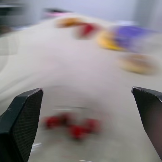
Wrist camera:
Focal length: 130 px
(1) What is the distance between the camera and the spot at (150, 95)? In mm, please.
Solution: Roughly 81 mm.
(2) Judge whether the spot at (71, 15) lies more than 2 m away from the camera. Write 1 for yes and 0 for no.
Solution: 0
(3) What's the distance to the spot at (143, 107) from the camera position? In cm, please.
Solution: Roughly 8.9 cm.
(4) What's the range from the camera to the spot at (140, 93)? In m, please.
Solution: Roughly 0.093 m.
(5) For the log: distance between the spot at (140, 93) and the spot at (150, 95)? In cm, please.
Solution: Roughly 1.2 cm.
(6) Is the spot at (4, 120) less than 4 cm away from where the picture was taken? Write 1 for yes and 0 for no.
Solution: 0
